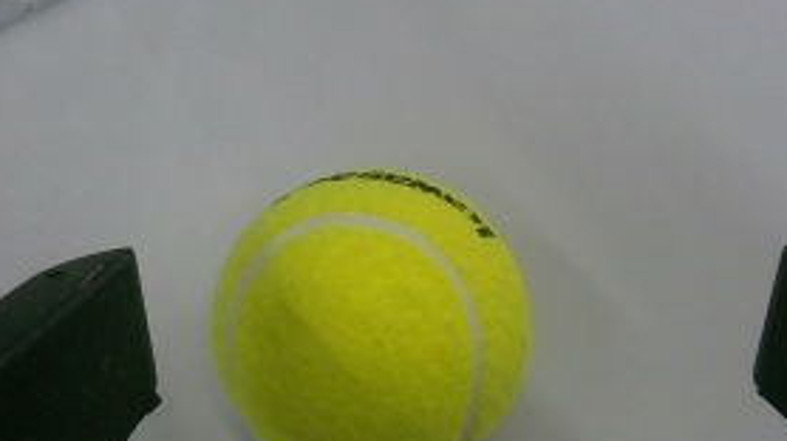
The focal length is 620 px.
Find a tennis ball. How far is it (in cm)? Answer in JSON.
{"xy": [372, 309], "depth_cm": 10.4}
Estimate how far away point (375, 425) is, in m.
0.107
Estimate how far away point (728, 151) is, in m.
0.189
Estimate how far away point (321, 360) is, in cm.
10.5
